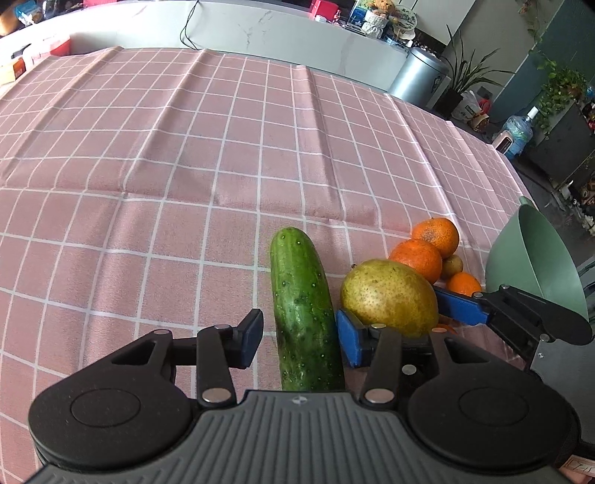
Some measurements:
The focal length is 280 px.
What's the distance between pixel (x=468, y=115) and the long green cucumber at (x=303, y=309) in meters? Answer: 2.350 meters
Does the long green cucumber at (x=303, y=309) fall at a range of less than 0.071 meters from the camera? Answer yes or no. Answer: no
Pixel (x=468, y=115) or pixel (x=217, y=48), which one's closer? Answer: pixel (x=217, y=48)
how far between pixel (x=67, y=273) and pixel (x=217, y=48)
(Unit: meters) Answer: 1.568 meters
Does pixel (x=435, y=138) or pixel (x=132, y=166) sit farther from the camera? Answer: pixel (x=435, y=138)
